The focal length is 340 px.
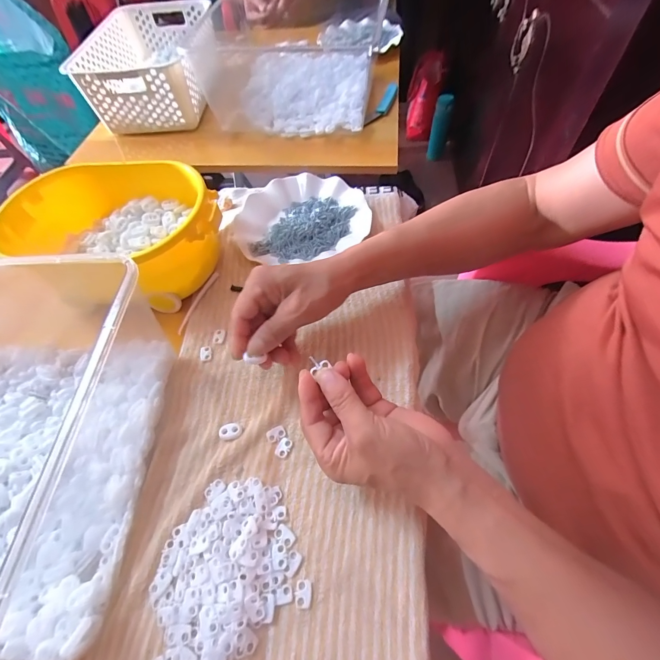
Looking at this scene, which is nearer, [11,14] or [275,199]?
[275,199]

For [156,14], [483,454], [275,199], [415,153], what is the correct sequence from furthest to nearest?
[415,153] → [156,14] → [275,199] → [483,454]

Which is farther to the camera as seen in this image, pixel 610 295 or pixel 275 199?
pixel 275 199

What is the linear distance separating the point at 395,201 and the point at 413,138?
1177mm

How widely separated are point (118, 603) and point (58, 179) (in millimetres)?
456

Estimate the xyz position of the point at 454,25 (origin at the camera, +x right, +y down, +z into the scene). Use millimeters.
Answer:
(411, -1003, 1134)

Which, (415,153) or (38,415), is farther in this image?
(415,153)

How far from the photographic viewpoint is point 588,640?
0.198 meters

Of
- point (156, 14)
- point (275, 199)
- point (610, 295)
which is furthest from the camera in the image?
point (156, 14)

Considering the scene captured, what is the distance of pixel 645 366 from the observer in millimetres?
244

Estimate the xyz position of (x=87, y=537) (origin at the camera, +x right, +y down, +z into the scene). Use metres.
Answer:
(-0.206, 0.176, 0.292)

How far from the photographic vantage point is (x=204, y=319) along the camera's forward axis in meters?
0.414

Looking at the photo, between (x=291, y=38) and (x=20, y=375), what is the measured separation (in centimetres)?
100.1

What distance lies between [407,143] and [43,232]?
1421 millimetres

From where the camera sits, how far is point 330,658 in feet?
0.830

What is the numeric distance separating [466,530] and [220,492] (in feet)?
0.682

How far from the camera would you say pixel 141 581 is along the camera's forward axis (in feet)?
0.926

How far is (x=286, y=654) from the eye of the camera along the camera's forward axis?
25.5 centimetres

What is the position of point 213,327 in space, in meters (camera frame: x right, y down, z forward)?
(-0.139, -0.003, 0.411)

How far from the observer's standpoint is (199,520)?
299 millimetres

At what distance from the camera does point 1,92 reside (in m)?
0.920

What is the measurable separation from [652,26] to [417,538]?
56.2cm

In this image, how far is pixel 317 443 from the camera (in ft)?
0.888
